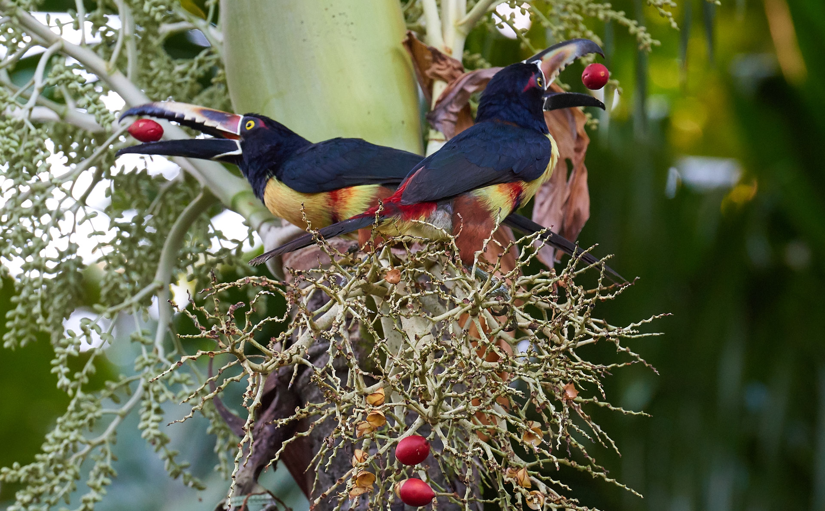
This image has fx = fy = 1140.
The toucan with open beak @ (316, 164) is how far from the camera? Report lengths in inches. Somewhere near 36.8in.
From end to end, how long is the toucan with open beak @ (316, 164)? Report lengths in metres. About 0.400m, I think.
